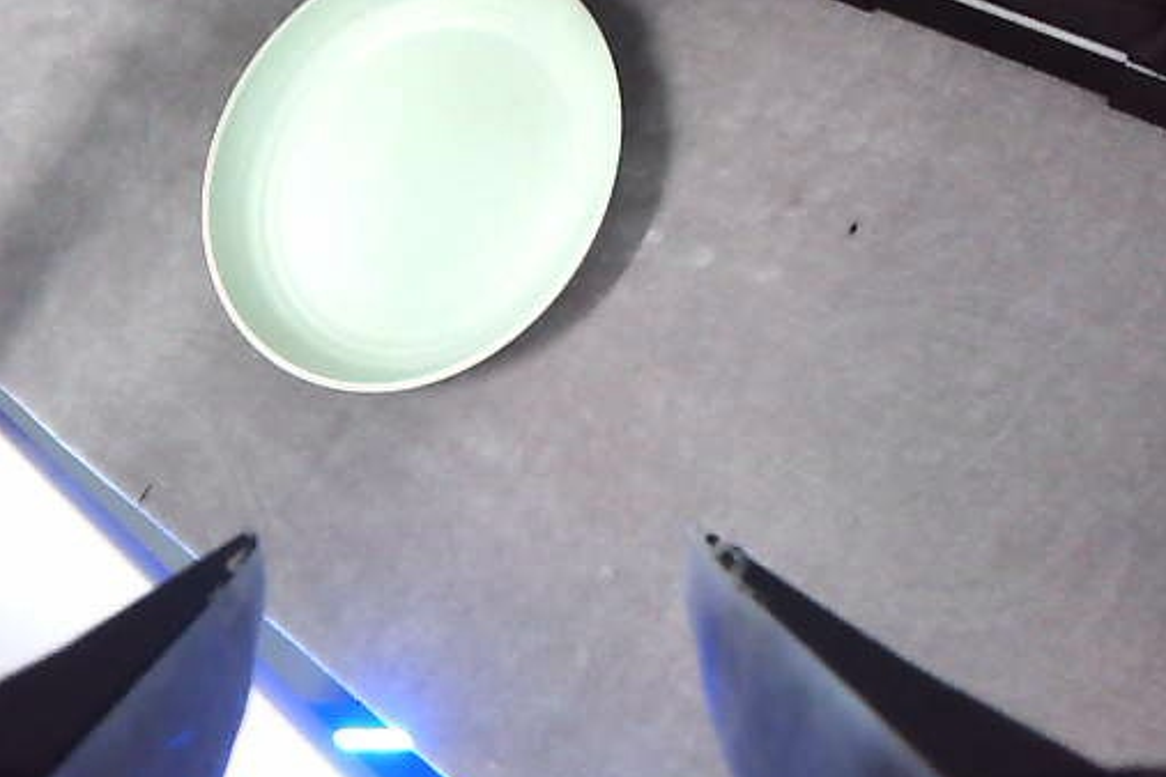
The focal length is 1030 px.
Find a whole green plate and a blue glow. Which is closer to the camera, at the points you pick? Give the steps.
Whole green plate: at (412, 166), depth ≈ 46.3 cm
Blue glow: at (355, 741), depth ≈ 41.4 cm
Compare the depths: 41.4 < 46.3
Closer: blue glow
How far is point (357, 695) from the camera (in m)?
0.42
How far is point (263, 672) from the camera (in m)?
0.44
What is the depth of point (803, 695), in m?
0.10
